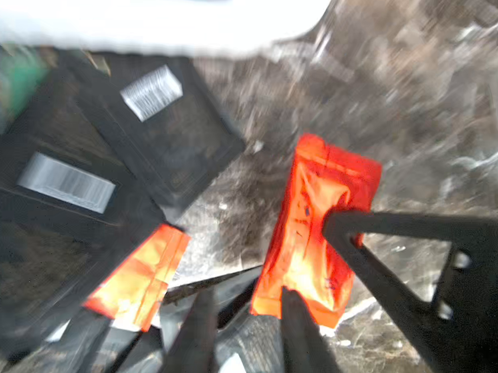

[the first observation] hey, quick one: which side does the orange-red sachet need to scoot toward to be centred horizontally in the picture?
right
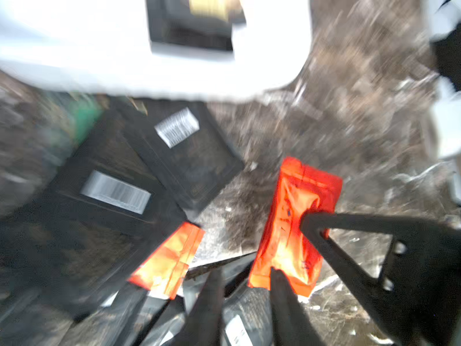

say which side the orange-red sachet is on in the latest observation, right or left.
left
